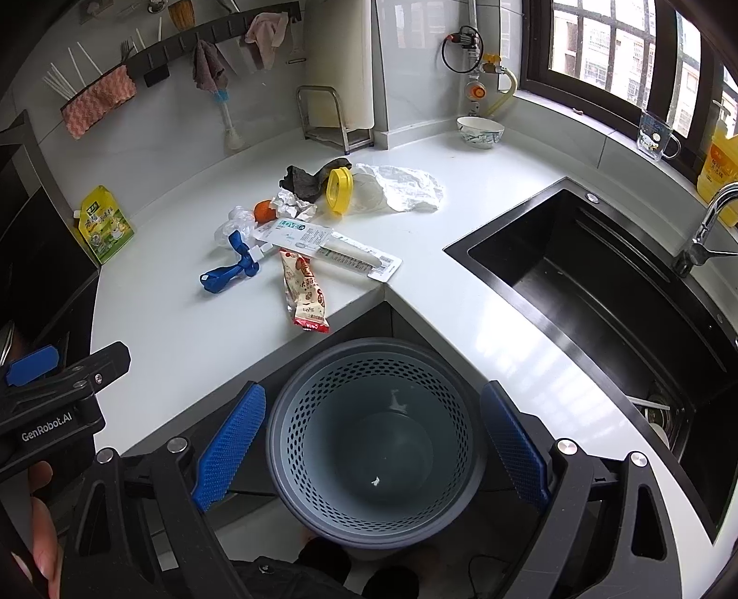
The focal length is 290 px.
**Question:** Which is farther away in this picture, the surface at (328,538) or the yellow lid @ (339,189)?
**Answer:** the yellow lid @ (339,189)

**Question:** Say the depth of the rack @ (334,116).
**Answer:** 55.8 cm

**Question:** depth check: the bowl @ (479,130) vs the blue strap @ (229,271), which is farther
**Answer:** the bowl

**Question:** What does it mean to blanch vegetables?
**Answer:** Boil briefly, then cool in ice water

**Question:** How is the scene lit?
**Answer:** Brightly, with daylight from the window

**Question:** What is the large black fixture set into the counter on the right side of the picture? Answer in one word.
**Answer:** Sink

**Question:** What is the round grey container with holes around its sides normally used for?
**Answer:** It is normally used for holding rubbish.

